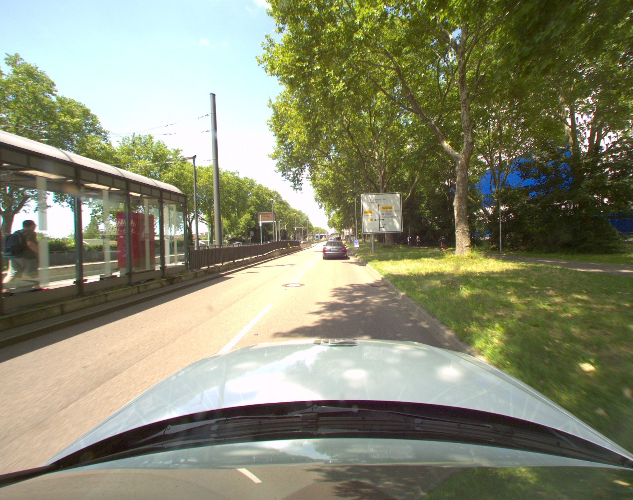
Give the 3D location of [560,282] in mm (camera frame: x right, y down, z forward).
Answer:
(6123, 802, 6405)

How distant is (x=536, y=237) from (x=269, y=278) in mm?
22562

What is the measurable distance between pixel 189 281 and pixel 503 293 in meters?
9.48

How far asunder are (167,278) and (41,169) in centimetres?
440

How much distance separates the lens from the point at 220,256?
13.0 metres

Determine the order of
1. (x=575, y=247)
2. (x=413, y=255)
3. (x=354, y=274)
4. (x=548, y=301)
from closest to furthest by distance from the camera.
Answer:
1. (x=548, y=301)
2. (x=354, y=274)
3. (x=413, y=255)
4. (x=575, y=247)

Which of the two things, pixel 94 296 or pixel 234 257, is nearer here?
pixel 94 296

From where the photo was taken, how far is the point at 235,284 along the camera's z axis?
32.5 feet

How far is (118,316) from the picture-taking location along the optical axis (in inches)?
232

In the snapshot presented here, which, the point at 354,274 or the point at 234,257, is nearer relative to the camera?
the point at 354,274

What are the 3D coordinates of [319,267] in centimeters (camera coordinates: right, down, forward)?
(20, 94, 1520)

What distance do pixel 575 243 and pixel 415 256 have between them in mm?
12331

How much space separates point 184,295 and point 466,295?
287 inches

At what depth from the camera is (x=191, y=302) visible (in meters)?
7.11

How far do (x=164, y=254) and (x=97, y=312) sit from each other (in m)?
3.29

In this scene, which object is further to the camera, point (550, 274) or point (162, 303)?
point (550, 274)

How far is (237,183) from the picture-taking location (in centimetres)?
6299

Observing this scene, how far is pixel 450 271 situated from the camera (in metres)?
9.41

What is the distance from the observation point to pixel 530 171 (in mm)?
20132

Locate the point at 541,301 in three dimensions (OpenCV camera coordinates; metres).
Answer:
(4.05, 0.90, 4.63)

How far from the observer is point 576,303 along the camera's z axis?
4.39 m

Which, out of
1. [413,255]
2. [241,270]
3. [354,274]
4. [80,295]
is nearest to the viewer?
[80,295]

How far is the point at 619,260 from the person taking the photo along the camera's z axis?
1274 centimetres
